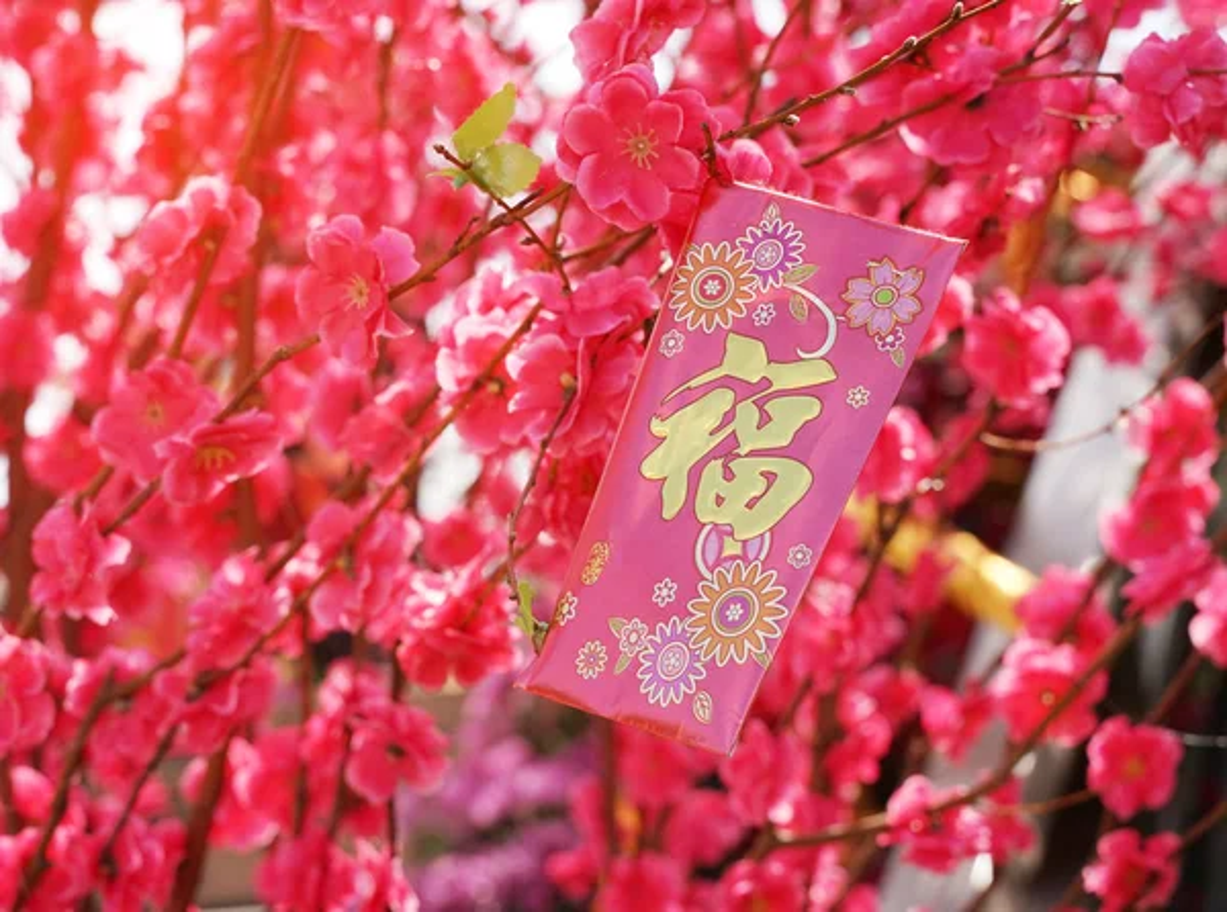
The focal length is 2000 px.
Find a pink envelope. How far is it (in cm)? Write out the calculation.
Location: (737, 457)
Endpoints: (618, 718), (843, 215)
Size in the image = √((843 - 618)² + (718 - 215)²) = 551 px
Real size ≈ 16.1 cm
Distance from the camera = focal length · real size / size in the image = 2000 · 16.1 / 551 = 58.4 cm
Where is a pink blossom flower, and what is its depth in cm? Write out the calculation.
Location: (628, 148)
Endpoints: (622, 228), (634, 64)
Size in the image = √((634 - 622)² + (228 - 64)²) = 164 px
Real size ≈ 4.8 cm
Distance from the camera = focal length · real size / size in the image = 2000 · 4.8 / 164 = 58.5 cm
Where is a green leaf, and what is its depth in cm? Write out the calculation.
Location: (485, 123)
Endpoints: (459, 154), (514, 86)
Size in the image = √((514 - 459)² + (154 - 86)²) = 87 px
Real size ≈ 2.5 cm
Distance from the camera = focal length · real size / size in the image = 2000 · 2.5 / 87 = 57.5 cm
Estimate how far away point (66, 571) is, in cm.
69.3
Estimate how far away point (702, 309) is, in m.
0.587
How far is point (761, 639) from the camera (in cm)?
57.9
